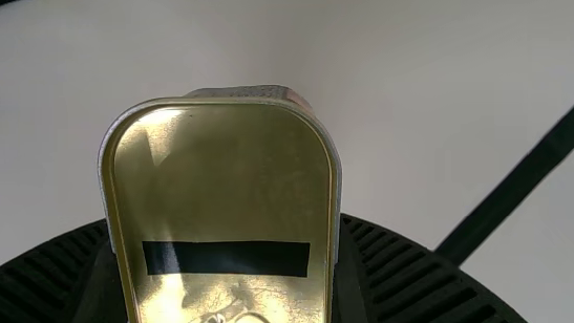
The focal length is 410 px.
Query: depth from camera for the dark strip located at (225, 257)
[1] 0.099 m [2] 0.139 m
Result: 1
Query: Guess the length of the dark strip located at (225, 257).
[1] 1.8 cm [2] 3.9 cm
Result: 2
